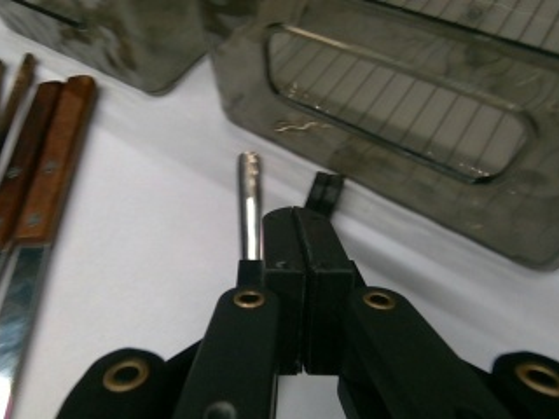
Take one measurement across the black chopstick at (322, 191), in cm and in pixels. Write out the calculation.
Actual size ≈ 1.2 cm
Endpoints: (312, 188), (340, 198)
Apparent size = √((340 - 312)² + (198 - 188)²) = 30 px
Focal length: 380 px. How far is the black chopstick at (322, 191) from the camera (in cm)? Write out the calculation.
Depth = focal length × actual size / apparent size = 380 × 1.2 / 30 = 15.2 cm
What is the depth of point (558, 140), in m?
0.09
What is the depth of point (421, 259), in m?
0.14
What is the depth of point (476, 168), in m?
0.12
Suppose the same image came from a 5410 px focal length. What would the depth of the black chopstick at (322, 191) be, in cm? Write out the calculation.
Depth = focal length × actual size / apparent size = 5410 × 1.2 / 30 = 216.4 cm
